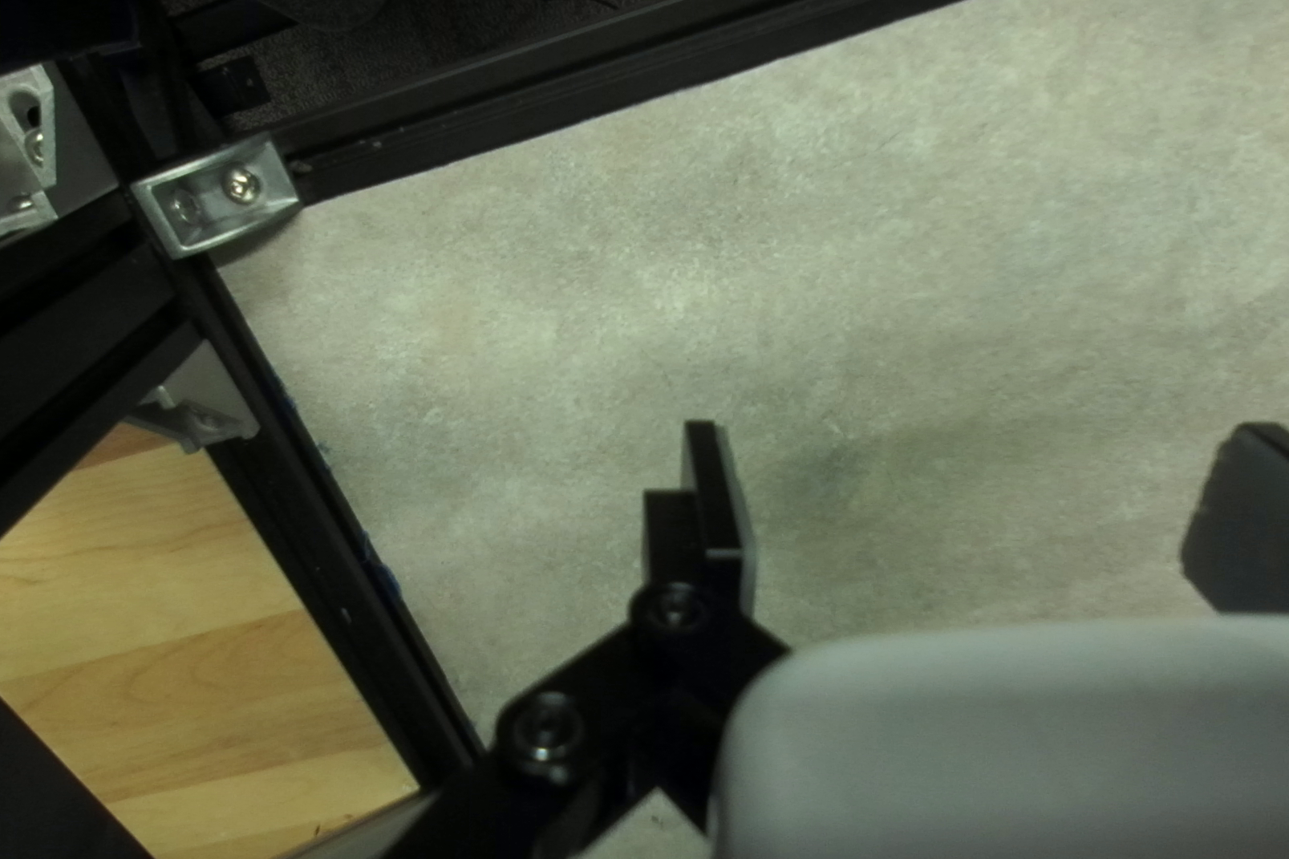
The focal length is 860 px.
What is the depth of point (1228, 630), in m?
0.08
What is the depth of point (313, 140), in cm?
21.7
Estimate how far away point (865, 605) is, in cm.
29.7
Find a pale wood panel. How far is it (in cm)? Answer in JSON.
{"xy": [198, 636], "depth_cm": 29.9}
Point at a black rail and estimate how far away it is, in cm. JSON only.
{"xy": [634, 74], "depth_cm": 20.9}
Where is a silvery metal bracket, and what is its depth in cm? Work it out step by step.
Pixel: (212, 194)
Opposite edges: (151, 224), (286, 168)
Size in pixels = √((286 - 151)² + (224 - 168)²) = 146 px
Real size ≈ 3.5 cm
Depth = focal length × real size / size in pixels = 860 × 3.5 / 146 = 20.6 cm
